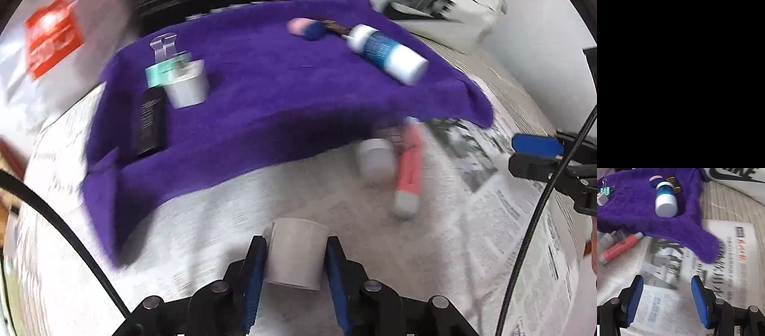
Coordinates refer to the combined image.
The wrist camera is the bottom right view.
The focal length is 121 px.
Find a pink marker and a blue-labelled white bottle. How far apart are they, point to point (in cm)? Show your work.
Pink marker: pixel (620, 248), depth ≈ 18.7 cm
Blue-labelled white bottle: pixel (666, 200), depth ≈ 18.5 cm
Offset across the image ≈ 10.8 cm
Depth offset = 18.7 − 18.5 = 0.2 cm
Total distance = √(offset across the image² + depth offset²) = √(10.8² + 0.2²) = 10.8 cm
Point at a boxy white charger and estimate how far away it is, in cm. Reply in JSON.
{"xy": [600, 199], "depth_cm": 26.5}
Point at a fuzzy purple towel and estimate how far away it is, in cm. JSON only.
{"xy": [633, 212], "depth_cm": 23.7}
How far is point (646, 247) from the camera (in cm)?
19.3
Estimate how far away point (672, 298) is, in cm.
14.5
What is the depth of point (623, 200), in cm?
26.9
